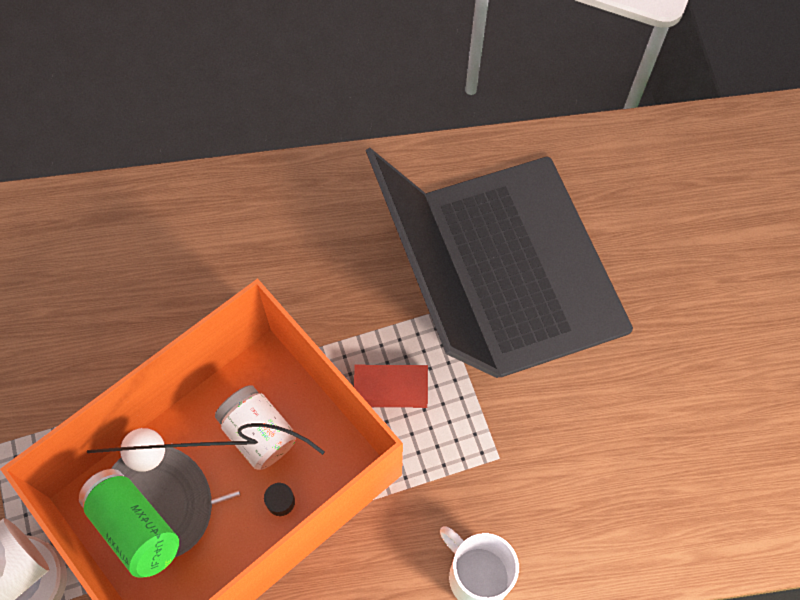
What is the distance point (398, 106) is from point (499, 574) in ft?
4.494

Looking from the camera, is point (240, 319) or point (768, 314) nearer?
point (240, 319)

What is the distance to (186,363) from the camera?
1.337 m

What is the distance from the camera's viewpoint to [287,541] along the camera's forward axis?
1174 millimetres

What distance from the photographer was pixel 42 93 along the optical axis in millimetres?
2392

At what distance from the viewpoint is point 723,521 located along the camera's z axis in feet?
4.432

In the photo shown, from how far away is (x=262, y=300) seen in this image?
53.20 inches

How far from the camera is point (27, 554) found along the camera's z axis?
1185 mm

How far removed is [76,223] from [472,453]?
2.351 feet

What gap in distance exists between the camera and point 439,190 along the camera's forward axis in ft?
5.075

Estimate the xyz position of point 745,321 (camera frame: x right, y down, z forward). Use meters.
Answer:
(0.524, 0.033, 1.472)

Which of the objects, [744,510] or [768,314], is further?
[768,314]

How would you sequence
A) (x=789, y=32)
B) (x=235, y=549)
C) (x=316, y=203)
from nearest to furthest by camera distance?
(x=235, y=549)
(x=316, y=203)
(x=789, y=32)

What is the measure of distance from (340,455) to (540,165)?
0.569 metres

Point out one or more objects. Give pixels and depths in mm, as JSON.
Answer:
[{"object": "block", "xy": [392, 385], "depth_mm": 1389}]

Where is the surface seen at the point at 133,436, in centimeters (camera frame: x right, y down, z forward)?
(-34.8, 17.8, 126.7)

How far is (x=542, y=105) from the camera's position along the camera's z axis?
2.388 meters

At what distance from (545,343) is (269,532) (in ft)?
1.584
